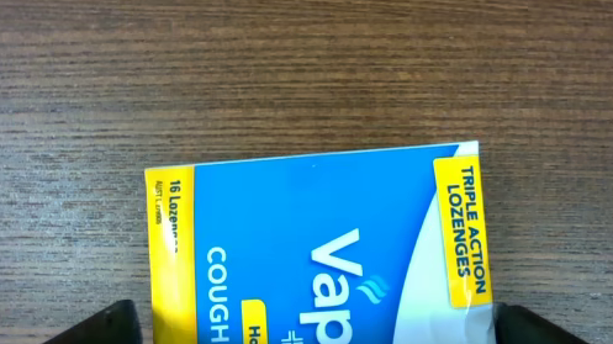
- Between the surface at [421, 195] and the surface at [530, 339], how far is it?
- 36 millimeters
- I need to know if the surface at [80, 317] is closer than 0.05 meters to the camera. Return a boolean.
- false
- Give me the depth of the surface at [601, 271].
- 118 millimeters
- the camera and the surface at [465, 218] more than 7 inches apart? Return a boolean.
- false
